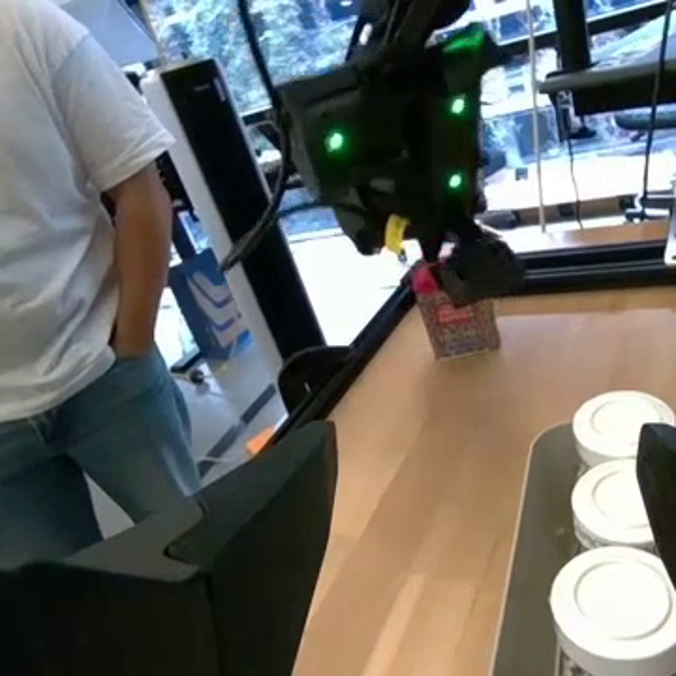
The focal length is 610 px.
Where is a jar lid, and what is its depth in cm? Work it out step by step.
Location: (616, 414)
Edges: (576, 434), (673, 414)
Apparent span = √((673 − 576)² + (434 − 414)²) = 99 px
Physical span ≈ 4.3 cm
Depth = focal length × physical span / apparent span = 610 × 4.3 / 99 = 26.5 cm
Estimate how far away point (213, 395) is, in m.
2.59
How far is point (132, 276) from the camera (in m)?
0.80
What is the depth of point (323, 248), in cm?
358.5
